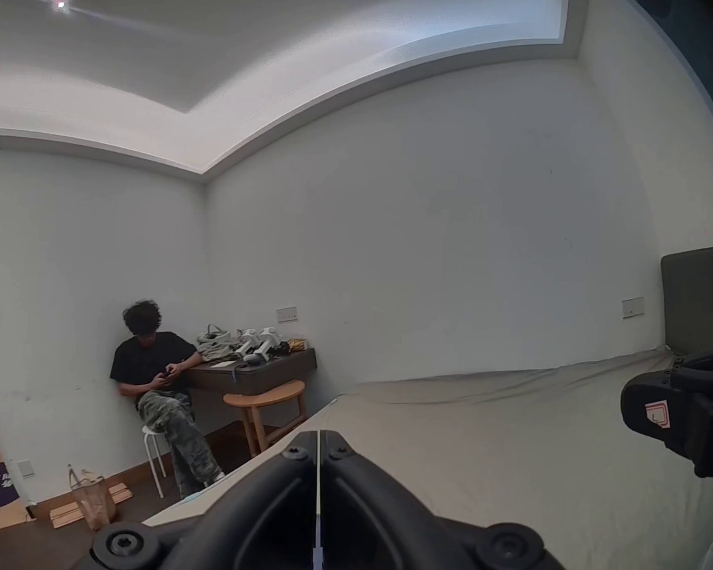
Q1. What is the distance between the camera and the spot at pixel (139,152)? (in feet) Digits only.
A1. 5.0

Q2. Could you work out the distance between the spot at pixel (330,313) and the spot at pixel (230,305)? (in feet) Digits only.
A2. 3.1

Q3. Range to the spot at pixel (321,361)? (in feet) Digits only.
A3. 5.7

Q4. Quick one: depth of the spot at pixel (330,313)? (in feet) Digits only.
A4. 5.6

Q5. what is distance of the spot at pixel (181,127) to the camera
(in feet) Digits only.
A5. 5.6

